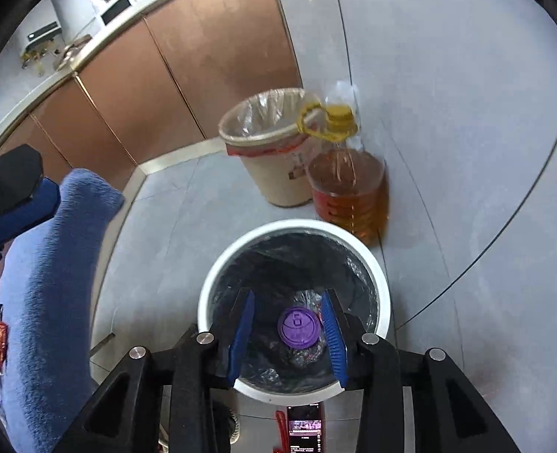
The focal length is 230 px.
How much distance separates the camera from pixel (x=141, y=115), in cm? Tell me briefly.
Seen from the camera, pixel (x=141, y=115) lies at a depth of 77.0 centimeters.
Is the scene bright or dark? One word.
Bright
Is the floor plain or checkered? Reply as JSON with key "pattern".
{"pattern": "plain"}
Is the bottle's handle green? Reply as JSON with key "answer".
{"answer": "no"}
